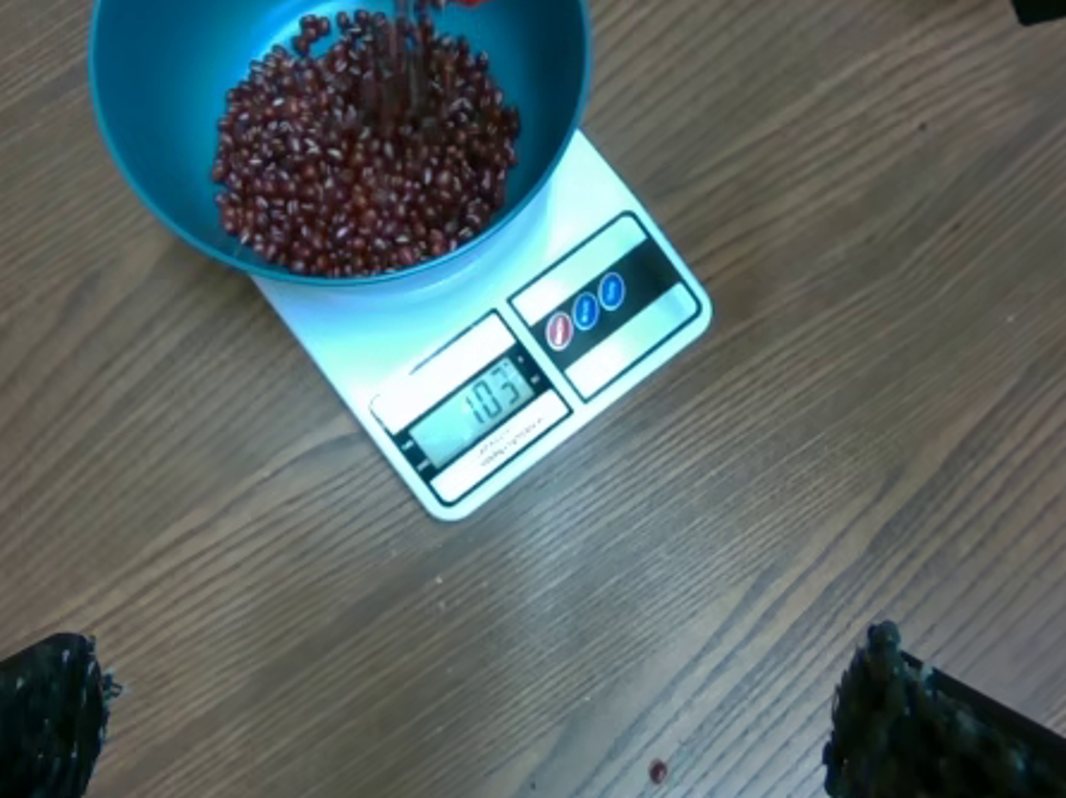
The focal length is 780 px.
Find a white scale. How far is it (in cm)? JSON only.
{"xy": [476, 354], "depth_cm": 32.9}
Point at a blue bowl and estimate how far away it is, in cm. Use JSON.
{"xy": [185, 25], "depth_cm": 29.6}
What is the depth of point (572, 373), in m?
0.333
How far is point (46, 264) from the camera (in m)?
0.352
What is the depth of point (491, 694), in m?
0.331
